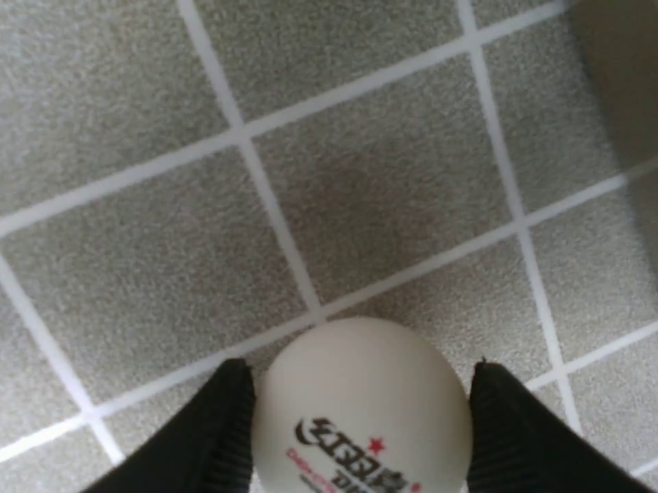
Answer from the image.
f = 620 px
Of the spot at (624, 121) and the spot at (2, 137), the one nearer the lens is the spot at (2, 137).
A string stretched from the spot at (109, 148) to the spot at (624, 121) would measure 10 centimeters.
From the lens, the spot at (109, 148) is about 11 centimeters away.
Measured in 3D, the distance from the spot at (427, 155) to the spot at (238, 242) is 4 centimeters.
